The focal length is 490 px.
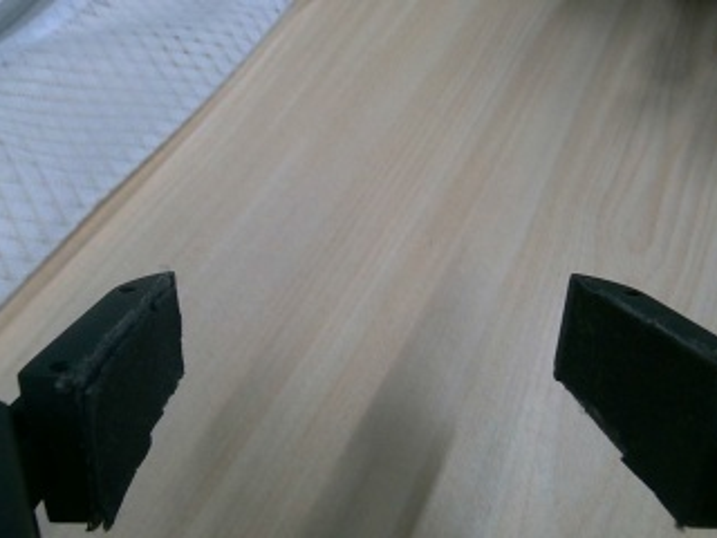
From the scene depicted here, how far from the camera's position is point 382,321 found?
0.14 metres

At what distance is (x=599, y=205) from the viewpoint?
0.17 metres

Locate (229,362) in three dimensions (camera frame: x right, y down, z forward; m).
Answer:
(-0.035, 0.025, 0.128)

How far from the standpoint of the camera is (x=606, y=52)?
8.51 inches

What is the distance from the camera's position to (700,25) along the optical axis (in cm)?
23.6

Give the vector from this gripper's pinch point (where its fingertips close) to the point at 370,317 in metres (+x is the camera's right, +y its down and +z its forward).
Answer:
(0.001, 0.006, 0.027)

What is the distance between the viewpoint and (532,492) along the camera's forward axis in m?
0.13

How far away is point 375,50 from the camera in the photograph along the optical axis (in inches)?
7.60

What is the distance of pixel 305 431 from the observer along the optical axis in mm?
123

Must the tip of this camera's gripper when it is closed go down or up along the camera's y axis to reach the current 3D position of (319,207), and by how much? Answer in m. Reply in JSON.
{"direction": "up", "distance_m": 0.027}

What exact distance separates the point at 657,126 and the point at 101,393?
0.22 metres

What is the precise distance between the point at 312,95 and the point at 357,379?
0.345 feet

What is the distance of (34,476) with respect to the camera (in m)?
0.06

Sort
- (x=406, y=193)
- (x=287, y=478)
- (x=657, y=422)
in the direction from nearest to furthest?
(x=657, y=422) < (x=287, y=478) < (x=406, y=193)

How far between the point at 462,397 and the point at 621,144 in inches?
4.84

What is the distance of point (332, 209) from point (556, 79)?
0.382ft

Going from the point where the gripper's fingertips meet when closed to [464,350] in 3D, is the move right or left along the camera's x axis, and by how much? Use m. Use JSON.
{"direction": "right", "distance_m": 0.028}

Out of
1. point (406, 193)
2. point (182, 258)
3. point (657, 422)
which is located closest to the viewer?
point (657, 422)

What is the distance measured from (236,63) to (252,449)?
0.14 m

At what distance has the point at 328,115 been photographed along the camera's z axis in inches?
6.84

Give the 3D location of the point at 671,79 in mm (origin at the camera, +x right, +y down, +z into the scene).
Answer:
(132, -81, 214)

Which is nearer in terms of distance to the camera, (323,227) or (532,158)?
(323,227)

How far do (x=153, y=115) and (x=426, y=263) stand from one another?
102 millimetres

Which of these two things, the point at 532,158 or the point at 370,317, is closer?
the point at 370,317

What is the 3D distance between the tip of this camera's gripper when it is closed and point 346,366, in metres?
0.03

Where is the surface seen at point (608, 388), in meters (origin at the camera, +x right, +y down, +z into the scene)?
(0.043, 0.021, 0.086)

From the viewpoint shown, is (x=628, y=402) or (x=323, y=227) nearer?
(x=628, y=402)
